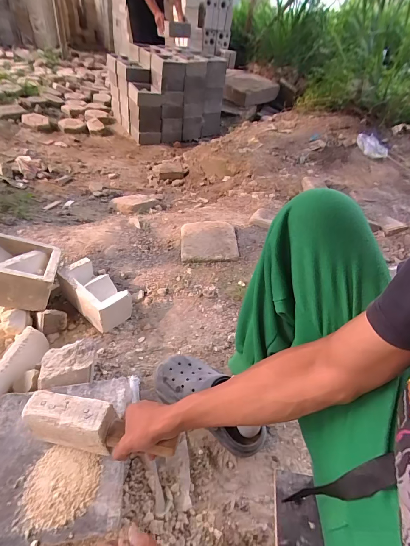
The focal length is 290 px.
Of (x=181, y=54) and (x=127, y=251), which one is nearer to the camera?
(x=127, y=251)

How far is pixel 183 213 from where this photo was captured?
49.49 inches

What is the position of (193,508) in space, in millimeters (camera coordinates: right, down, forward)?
(-21, 431, 525)

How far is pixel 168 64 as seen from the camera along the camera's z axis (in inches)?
84.17

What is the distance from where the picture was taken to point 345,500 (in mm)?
318

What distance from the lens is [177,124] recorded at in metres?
2.262

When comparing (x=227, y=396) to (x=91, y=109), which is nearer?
(x=227, y=396)

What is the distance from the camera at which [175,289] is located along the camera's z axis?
0.899 meters

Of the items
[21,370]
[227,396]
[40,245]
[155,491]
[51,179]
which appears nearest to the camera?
[227,396]

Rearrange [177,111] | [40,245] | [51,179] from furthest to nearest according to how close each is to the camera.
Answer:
[177,111] > [51,179] > [40,245]

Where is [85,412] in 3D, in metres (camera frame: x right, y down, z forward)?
(-0.189, 0.221, 0.453)

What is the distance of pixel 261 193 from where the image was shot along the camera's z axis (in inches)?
55.31

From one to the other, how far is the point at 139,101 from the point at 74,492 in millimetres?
2183

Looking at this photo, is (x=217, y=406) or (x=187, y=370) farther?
(x=187, y=370)

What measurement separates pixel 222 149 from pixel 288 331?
1.561 metres

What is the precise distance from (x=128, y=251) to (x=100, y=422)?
668mm

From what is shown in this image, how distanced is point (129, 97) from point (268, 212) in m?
1.478

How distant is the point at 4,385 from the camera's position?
0.596m

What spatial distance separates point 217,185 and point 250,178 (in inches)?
9.87

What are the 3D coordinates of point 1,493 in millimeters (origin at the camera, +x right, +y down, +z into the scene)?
(-331, 358, 466)

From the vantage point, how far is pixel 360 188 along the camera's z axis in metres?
1.472

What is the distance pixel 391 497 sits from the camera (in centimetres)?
28.2

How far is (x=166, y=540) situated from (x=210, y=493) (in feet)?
0.331
